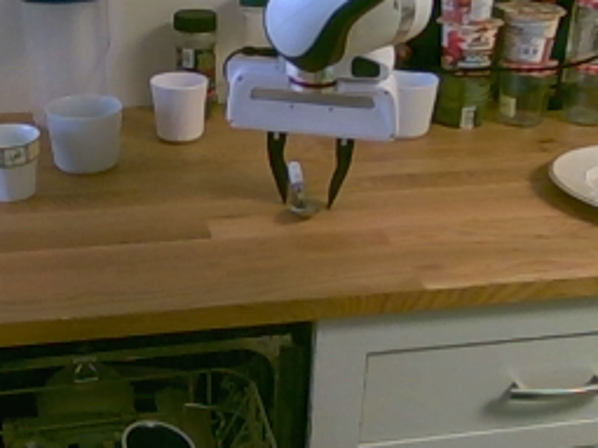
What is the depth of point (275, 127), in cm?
109.3
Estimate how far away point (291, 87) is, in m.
1.063
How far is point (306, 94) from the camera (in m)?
1.065
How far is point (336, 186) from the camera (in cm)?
111.7
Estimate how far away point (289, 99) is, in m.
1.073
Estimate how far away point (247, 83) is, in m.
1.074
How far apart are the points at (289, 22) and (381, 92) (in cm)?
19.7
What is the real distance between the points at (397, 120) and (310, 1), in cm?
24.1
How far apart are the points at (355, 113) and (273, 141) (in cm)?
10.6
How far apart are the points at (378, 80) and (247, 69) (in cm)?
15.0
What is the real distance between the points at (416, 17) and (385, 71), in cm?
9.6
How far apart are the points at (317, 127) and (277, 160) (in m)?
0.070
